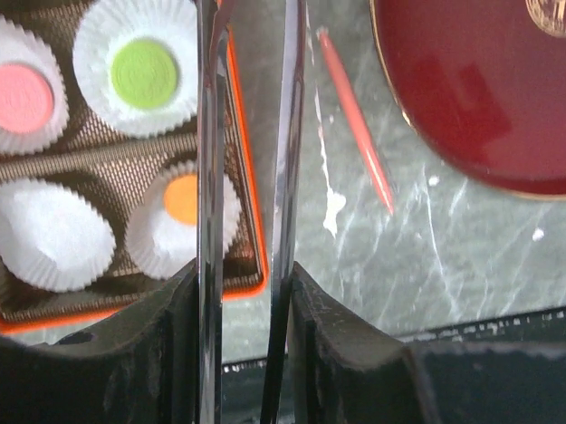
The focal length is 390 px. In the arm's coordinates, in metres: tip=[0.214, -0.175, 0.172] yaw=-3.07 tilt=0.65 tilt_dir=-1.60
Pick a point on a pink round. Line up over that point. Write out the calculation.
Pink round: pixel (16, 92)
Going straight down, the gripper lands at: (239, 197)
Offset right in the image ≈ -0.150 m
Offset up in the image ≈ 0.071 m
Image right, in the arm's axes = (cos(yaw), sin(yaw)) = (cos(-3.07), sin(-3.07)) = (-0.997, -0.072)
Image up, in the arm's axes = (-sin(yaw), cos(yaw)) = (0.072, -0.997)
Move = offset right × image right + offset up × image up = -0.150 × (-0.997, -0.072) + 0.071 × (0.072, -0.997) = (0.155, -0.060) m
New position = tip + move = (0.214, -0.175) + (0.155, -0.060) = (0.369, -0.235) m
Distance to move = √(0.155² + (-0.060)²) = 0.166 m
Lined up already (within 0.02 m)? 0.166 ≥ 0.02, so no
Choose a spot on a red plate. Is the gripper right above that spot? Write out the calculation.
Red plate: pixel (502, 67)
Going straight down, the gripper lands at: (239, 197)
Offset right in the image ≈ 0.193 m
Offset up in the image ≈ 0.095 m
Image right, in the arm's axes = (cos(yaw), sin(yaw)) = (cos(-3.07), sin(-3.07)) = (-0.997, -0.072)
Image up, in the arm's axes = (-sin(yaw), cos(yaw)) = (0.072, -0.997)
Move = offset right × image right + offset up × image up = 0.193 × (-0.997, -0.072) + 0.095 × (0.072, -0.997) = (-0.186, -0.109) m
New position = tip + move = (0.214, -0.175) + (-0.186, -0.109) = (0.028, -0.284) m
Distance to move = √((-0.186)² + (-0.109)²) = 0.216 m
Lined up (within 0.02 m)? 0.216 ≥ 0.02, so no
